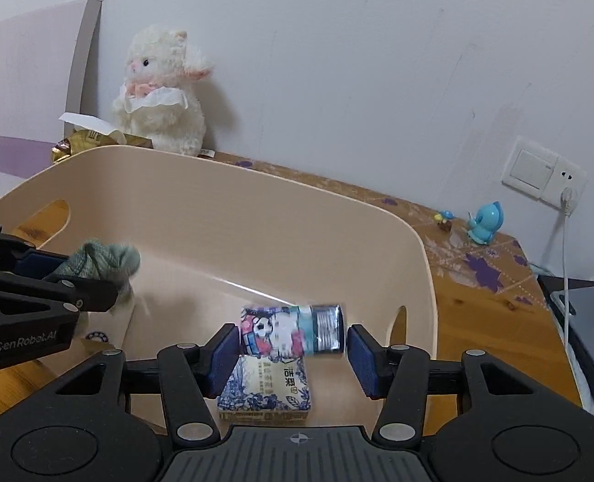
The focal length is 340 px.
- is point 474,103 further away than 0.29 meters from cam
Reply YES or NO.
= YES
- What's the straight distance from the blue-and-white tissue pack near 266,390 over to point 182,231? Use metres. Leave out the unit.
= 0.166
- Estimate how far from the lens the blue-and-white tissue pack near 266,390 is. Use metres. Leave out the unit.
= 0.217
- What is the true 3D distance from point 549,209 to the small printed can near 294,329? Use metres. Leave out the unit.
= 0.601
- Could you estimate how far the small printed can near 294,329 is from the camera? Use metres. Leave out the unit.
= 0.129
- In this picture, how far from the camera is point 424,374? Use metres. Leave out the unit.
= 0.079
